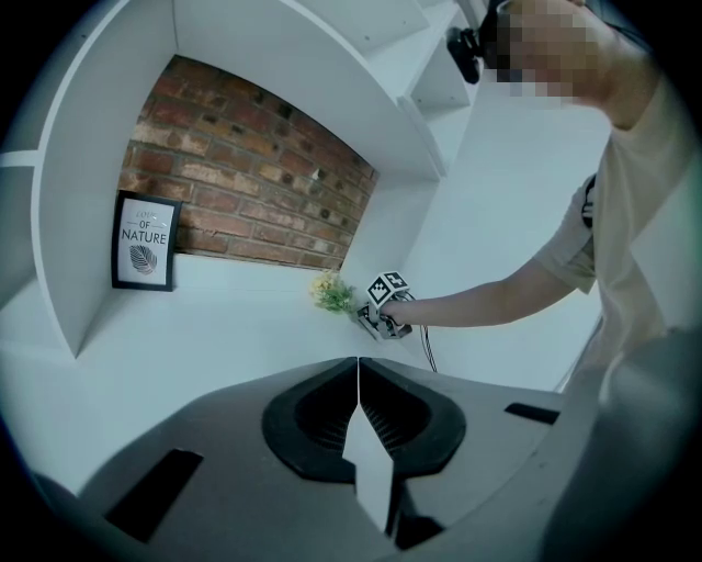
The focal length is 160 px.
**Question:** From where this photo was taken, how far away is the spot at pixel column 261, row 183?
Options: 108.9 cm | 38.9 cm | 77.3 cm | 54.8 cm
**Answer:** 38.9 cm

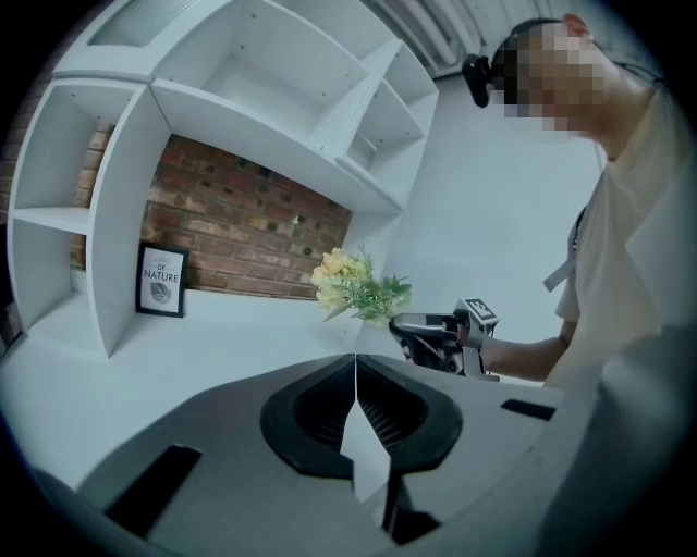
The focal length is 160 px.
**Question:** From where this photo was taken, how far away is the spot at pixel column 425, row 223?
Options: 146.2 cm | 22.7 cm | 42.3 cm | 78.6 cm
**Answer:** 78.6 cm

